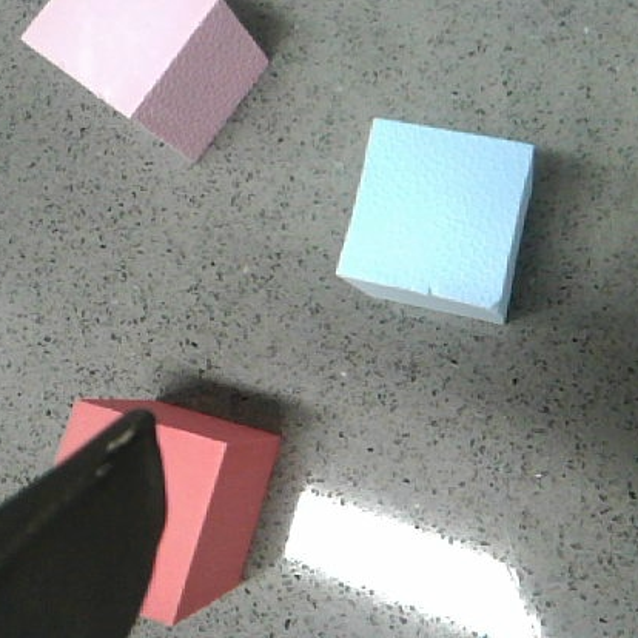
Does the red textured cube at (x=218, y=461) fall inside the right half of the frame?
no
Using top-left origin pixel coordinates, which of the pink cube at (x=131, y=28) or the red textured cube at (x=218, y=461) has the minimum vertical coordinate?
the pink cube
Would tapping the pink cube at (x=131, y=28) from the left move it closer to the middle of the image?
yes
